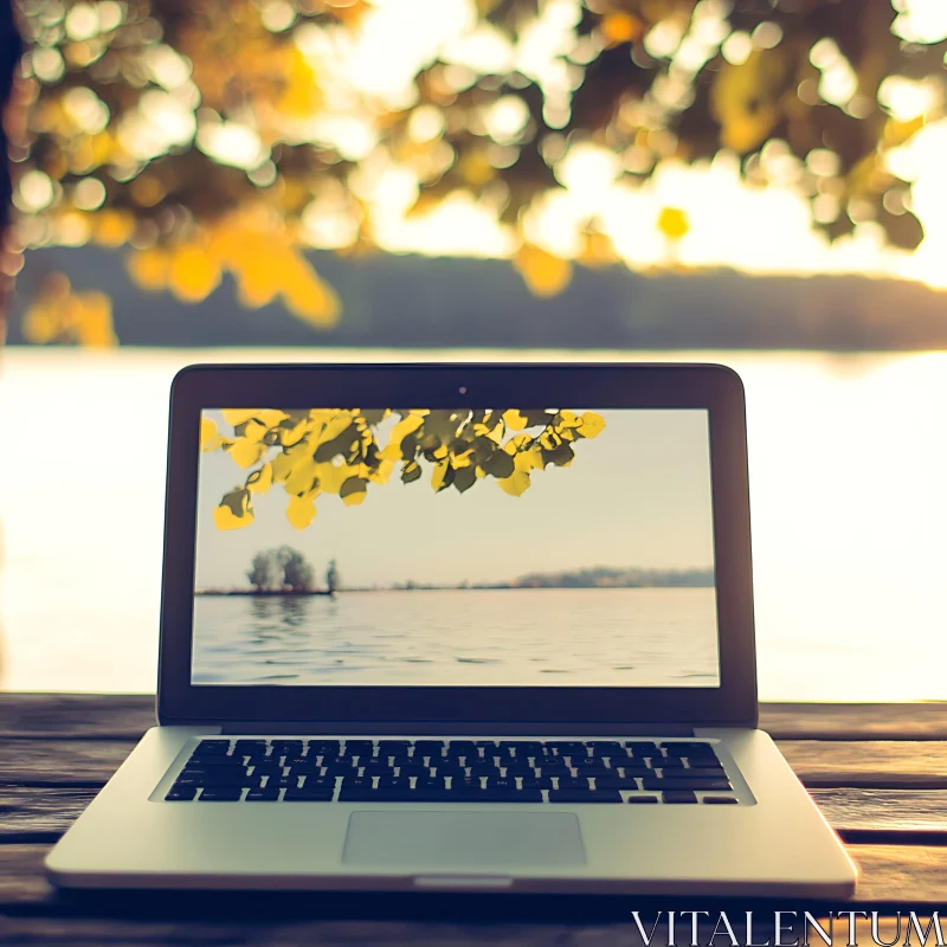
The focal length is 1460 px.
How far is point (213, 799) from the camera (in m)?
0.697
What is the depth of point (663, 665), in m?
0.804
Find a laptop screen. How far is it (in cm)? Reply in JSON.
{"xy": [455, 549], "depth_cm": 82.0}
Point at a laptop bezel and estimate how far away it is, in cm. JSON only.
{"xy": [480, 392], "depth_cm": 84.2}
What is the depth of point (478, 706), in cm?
80.2
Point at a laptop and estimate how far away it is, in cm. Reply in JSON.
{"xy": [455, 642], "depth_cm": 81.1}
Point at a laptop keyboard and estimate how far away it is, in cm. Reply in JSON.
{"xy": [453, 771], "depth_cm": 72.2}
